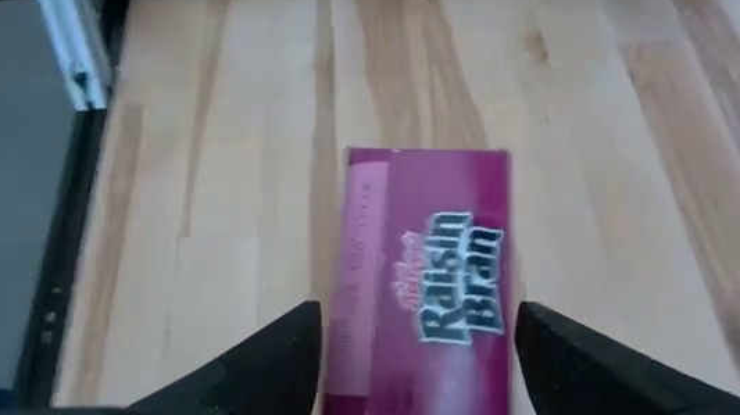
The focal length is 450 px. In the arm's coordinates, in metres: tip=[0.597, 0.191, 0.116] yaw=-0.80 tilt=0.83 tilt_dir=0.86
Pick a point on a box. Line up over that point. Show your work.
Box: at (424, 293)
Going straight down, the gripper lands at: (421, 320)
Gap right in the image ≈ 0.001 m
Gap up in the image ≈ 0.000 m
Image right, in the arm's axes = (cos(yaw), sin(yaw)) = (cos(-0.80), sin(-0.80)) = (0.697, -0.717)
Image up, in the arm's axes = (-sin(yaw), cos(yaw)) = (0.717, 0.697)
Move = gap right × image right + gap up × image up = 0.001 × (0.697, -0.717) + 0.000 × (0.717, 0.697) = (0.001, -0.001) m
Goal = tip + move = (0.597, 0.191) + (0.001, -0.001) = (0.598, 0.190) m
Length of the move = √(0.001² + (-0.001)²) = 0.001 m
Lined up to begin with (within 0.02 m)? 0.001 < 0.02, so yes
